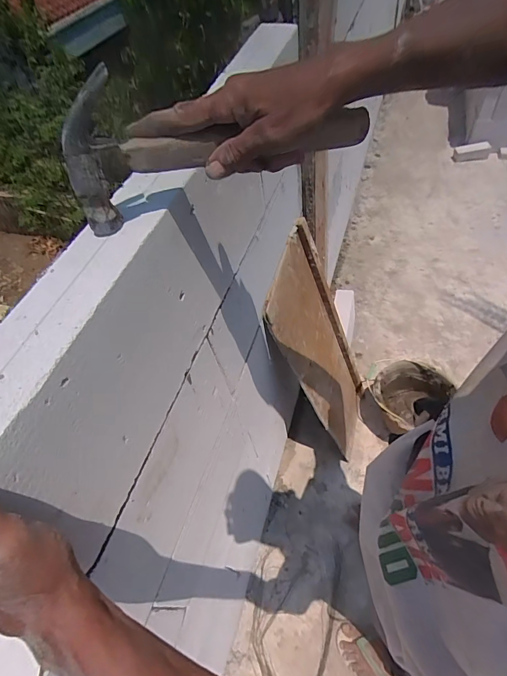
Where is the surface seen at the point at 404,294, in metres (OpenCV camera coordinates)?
(0.686, -0.199, 1.693)

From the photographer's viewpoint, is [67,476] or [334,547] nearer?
[67,476]

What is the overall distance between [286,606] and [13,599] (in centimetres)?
114.2

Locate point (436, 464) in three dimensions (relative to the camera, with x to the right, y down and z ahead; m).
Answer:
(0.170, 0.118, 0.348)

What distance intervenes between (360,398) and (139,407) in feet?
3.897

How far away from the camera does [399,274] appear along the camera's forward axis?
1738mm

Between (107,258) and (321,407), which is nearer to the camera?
(107,258)

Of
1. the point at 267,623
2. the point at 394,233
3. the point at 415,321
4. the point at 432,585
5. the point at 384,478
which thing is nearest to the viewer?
the point at 432,585

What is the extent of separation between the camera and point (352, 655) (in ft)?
3.389

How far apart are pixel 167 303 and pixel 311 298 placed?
624 mm

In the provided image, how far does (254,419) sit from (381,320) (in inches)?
38.46

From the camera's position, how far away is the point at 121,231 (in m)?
0.362

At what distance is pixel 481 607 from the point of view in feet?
0.847

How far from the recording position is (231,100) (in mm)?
299

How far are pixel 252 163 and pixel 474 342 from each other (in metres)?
1.461

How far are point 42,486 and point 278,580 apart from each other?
1122mm

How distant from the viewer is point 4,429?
0.251 metres

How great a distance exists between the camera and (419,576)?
1.149ft

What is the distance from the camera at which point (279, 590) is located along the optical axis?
116.2 centimetres

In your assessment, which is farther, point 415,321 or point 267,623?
point 415,321

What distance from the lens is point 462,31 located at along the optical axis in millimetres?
310

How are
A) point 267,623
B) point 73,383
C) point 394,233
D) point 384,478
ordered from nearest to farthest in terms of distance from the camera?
1. point 73,383
2. point 384,478
3. point 267,623
4. point 394,233

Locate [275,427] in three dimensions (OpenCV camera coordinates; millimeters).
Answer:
(67, 271, 1133)
